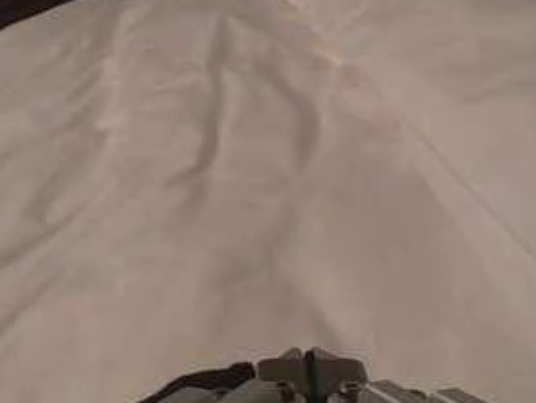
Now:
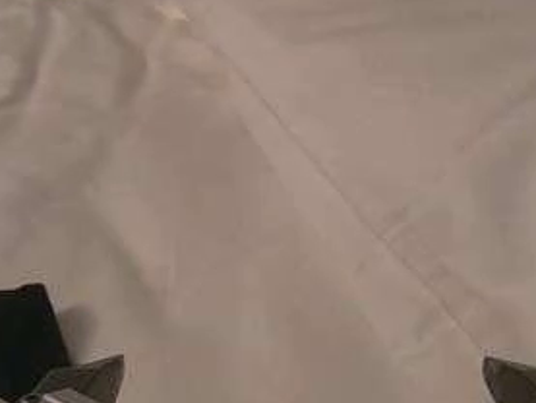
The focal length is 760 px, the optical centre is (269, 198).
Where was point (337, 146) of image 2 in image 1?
[524, 205]
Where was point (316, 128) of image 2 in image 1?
[500, 187]
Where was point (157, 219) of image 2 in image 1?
[350, 286]
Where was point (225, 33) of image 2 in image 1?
[395, 90]
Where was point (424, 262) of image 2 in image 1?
out of view
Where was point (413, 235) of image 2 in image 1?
out of view
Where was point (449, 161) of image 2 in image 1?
out of view
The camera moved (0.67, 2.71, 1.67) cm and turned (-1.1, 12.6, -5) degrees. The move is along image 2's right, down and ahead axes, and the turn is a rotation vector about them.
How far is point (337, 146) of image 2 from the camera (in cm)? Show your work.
In image 1: (524, 205)
Lens distortion: small
Without the rotation = (524, 205) rotated by (1.1, -12.6, 5) degrees = (347, 204)
Disparity in y = 204 - 146 = 58 px
Pixels from centre = 204 - 198 = 6 px
Depth = (focal length × move down - pixels from centre × move ahead) / disparity = (760 × 2.71 - 6 × 1.67) / 58 = (2059.6 - 10.02) / 58 = 2049.58 / 58 = 35.3 cm
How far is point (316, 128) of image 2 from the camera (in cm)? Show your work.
In image 1: (500, 187)
Lens distortion: small
Without the rotation = (500, 187) rotated by (1.1, -12.6, 5) degrees = (327, 185)
Disparity in y = 185 - 128 = 57 px
Pixels from centre = 185 - 198 = -13 px
Depth = (focal length × move down - pixels from centre × move ahead) / disparity = (760 × 2.71 - (-13) × 1.67) / 57 = (2059.6 - (-21.71)) / 57 = 2081.31 / 57 = 36.5 cm
